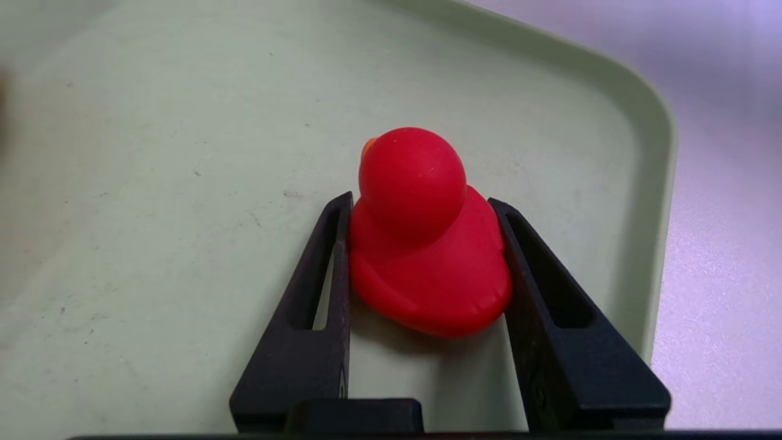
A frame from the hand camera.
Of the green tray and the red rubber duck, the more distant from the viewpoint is the green tray.
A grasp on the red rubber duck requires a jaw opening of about 45 millimetres.
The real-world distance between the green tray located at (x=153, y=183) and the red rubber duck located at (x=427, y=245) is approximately 93 millimetres.
